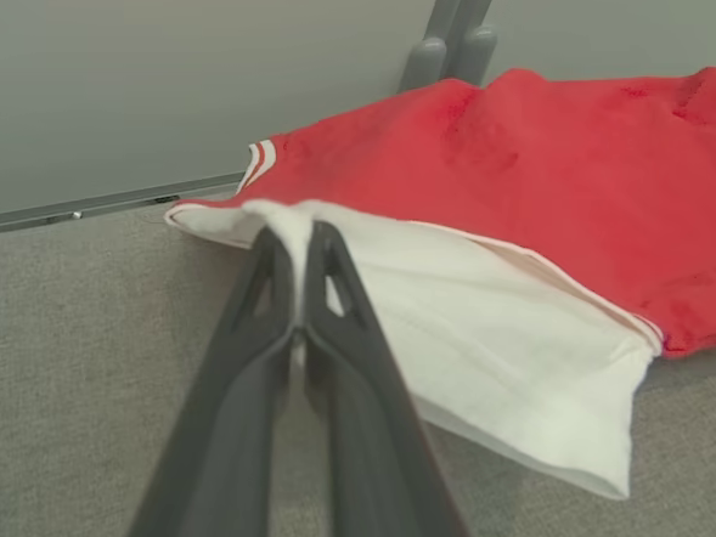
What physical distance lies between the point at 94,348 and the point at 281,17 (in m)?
0.38

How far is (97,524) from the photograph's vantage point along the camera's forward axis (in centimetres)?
19.0

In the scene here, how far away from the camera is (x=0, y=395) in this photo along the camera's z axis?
20.7 cm

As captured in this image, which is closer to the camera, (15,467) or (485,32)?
(15,467)

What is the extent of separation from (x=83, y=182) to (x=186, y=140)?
0.11m

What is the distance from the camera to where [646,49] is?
2.419 ft

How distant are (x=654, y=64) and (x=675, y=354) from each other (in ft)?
2.05

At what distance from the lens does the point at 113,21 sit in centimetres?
44.2

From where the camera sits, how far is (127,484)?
0.653 feet

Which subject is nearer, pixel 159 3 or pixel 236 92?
pixel 159 3

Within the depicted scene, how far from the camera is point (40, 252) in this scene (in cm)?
25.3

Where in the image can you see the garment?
(657,179)

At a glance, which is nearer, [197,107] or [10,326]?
[10,326]

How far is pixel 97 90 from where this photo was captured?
19.26 inches

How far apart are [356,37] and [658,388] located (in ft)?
1.34

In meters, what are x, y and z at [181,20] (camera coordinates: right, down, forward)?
(-0.145, -0.208, 0.466)

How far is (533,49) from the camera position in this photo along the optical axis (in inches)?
26.27

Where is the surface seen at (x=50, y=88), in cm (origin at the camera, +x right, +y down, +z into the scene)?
(-26.2, -15.4, 46.9)
